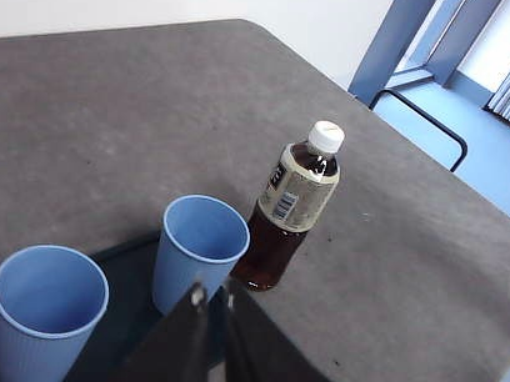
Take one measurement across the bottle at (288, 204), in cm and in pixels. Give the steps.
Physical size ≈ 6.0 cm
Opposite edges: (264, 191), (316, 219)
Size in pixels = sqrt((316 - 264)^2 + (219 - 191)^2) = 59 px
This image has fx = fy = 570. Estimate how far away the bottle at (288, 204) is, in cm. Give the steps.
Depth = focal length * physical size / size in pixels = 570 * 6.0 / 59 = 58.0 cm
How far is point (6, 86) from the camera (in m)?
0.784
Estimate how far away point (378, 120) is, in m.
1.077
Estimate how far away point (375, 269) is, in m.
0.743
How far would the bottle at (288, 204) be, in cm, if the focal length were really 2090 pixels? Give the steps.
Depth = focal length * physical size / size in pixels = 2090 * 6.0 / 59 = 212.5 cm
